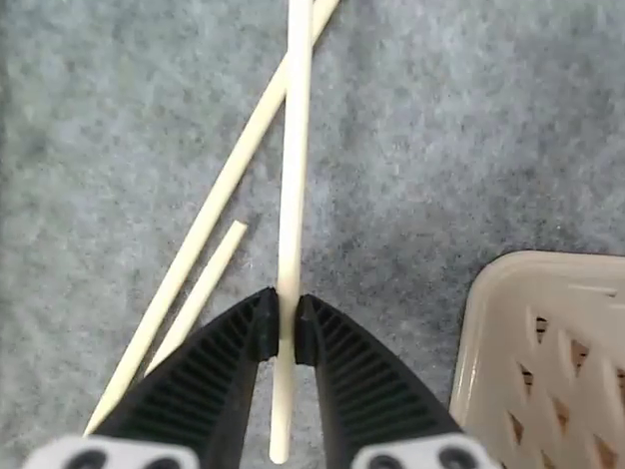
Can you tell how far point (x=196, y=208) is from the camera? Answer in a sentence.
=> Point (x=196, y=208) sits 13.5 centimeters from the camera.
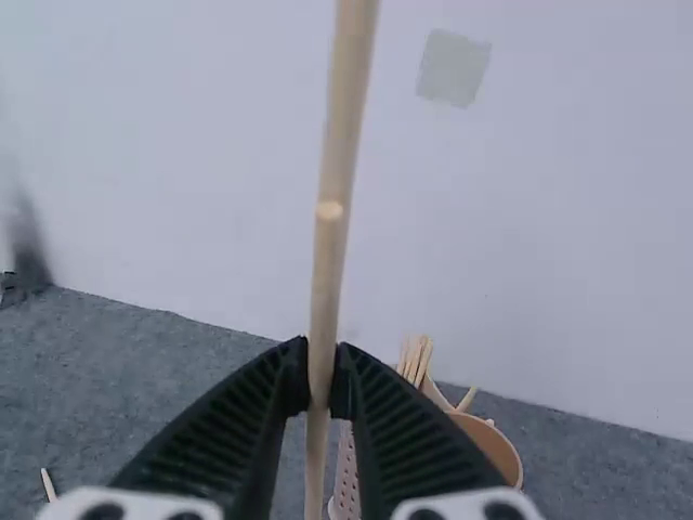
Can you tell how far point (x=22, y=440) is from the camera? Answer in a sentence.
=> Point (x=22, y=440) sits 45.9 centimeters from the camera.
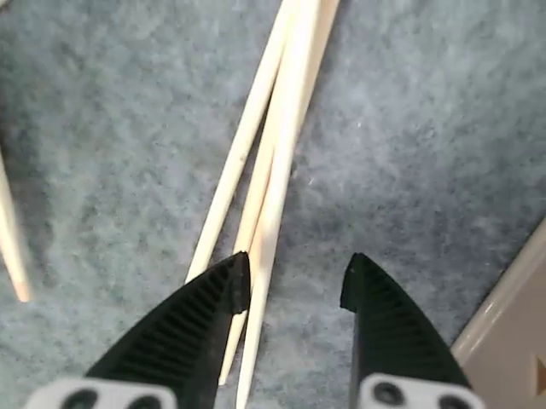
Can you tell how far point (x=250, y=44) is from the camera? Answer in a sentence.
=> Point (x=250, y=44) sits 10.7 centimeters from the camera.
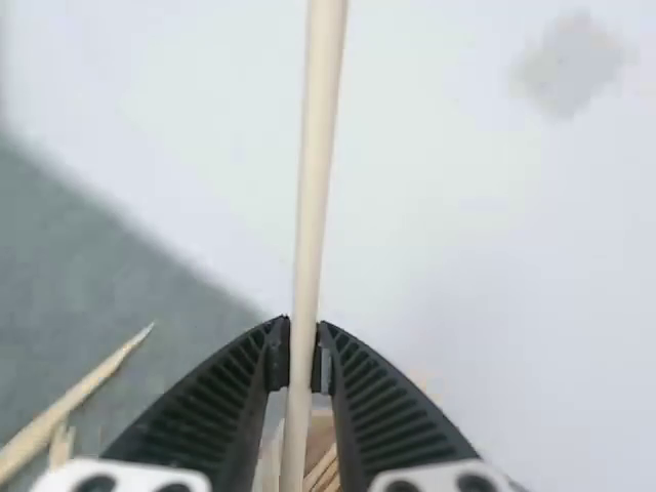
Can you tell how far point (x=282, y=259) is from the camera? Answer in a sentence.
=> Point (x=282, y=259) sits 49.7 centimeters from the camera.
